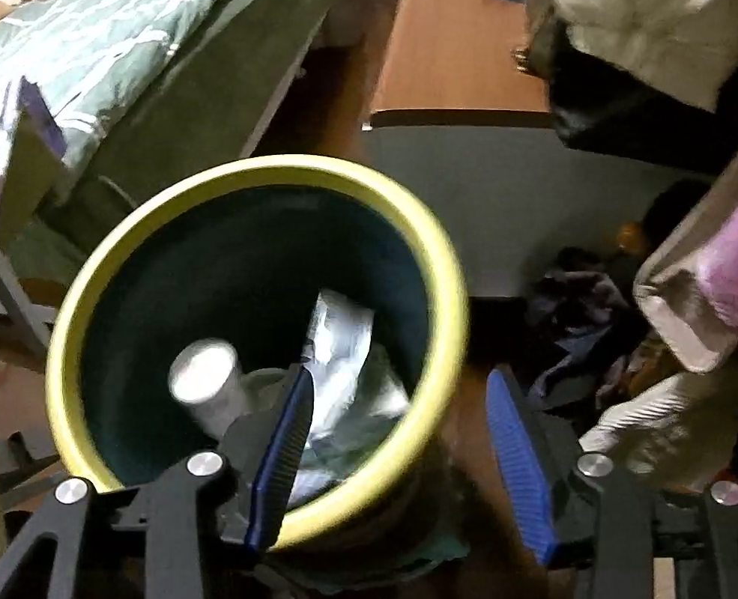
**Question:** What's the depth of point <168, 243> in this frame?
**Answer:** 29.2 centimeters.

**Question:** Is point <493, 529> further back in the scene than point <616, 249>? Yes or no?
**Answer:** Yes.

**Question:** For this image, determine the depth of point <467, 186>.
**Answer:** 57.9 centimeters.

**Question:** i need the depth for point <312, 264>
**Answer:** 32.2 centimeters.

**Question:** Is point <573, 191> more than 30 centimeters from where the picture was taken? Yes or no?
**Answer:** Yes.

